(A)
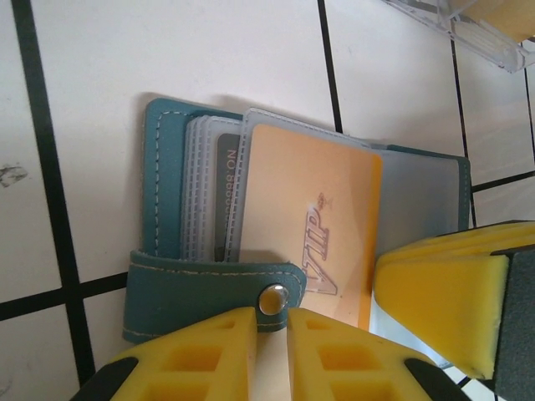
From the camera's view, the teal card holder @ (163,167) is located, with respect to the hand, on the left.
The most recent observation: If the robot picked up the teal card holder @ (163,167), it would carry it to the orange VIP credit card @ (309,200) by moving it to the right in the frame.
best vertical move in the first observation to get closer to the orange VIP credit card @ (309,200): up
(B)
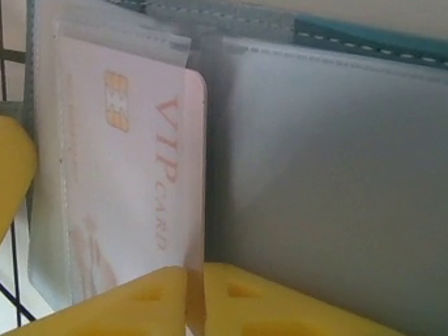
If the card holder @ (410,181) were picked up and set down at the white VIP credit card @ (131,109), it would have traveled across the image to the left.
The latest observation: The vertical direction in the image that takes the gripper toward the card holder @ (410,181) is up.
